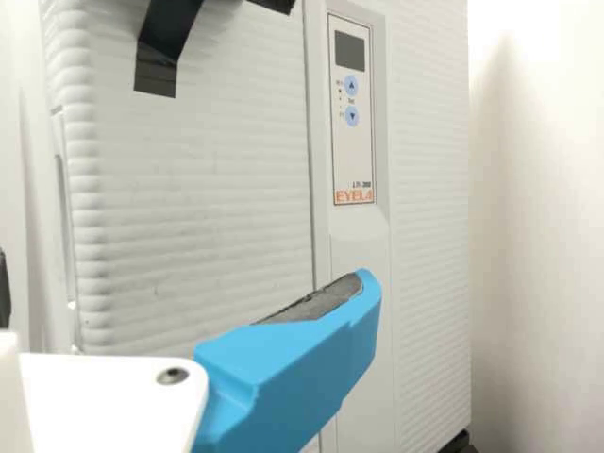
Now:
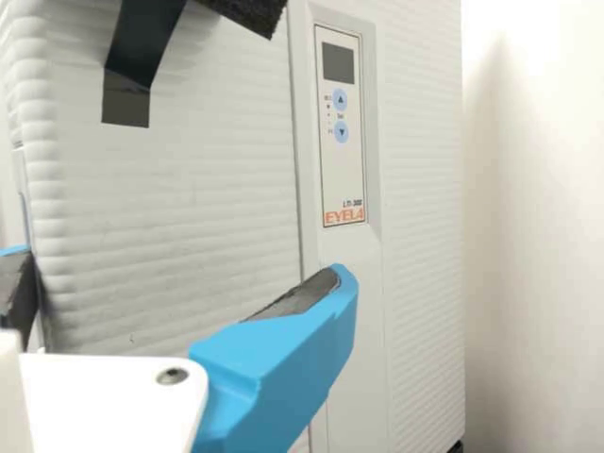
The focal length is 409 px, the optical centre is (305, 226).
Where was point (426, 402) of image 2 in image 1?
[433, 386]
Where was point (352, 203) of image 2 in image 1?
[361, 184]
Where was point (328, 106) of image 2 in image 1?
[340, 90]
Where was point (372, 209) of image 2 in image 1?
[380, 192]
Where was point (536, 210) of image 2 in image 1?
[541, 203]
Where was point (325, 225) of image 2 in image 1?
[335, 202]
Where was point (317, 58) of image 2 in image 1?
[330, 45]
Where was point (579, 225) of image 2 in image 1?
[584, 215]
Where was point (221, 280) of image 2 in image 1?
[238, 246]
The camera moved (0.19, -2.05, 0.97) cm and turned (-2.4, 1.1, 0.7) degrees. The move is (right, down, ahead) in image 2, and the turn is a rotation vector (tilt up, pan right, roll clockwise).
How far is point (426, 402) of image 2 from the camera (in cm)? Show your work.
Match in image 1: (433, 386)
Lens distortion: small
Without the rotation = (433, 386) rotated by (2.4, -1.1, -0.7) degrees = (424, 364)
Shift in y = 364 - 402 = -38 px
Pixels from centre = 364 - 226 = 138 px
Depth = (focal length * move down - pixels from centre * move ahead) / shift = (409 * (-2.05) - 138 * 0.97) / (-38) = (-838.45 - 133.86) / (-38) = -972.31 / (-38) = 25.6 cm
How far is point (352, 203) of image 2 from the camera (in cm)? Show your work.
Match in image 1: (361, 184)
Lens distortion: small
Without the rotation = (361, 184) rotated by (2.4, -1.1, -0.7) degrees = (353, 166)
Shift in y = 166 - 203 = -37 px
Pixels from centre = 166 - 226 = -60 px
Depth = (focal length * move down - pixels from centre * move ahead) / shift = (409 * (-2.05) - (-60) * 0.97) / (-37) = (-838.45 - (-58.2)) / (-37) = -780.25 / (-37) = 21.1 cm
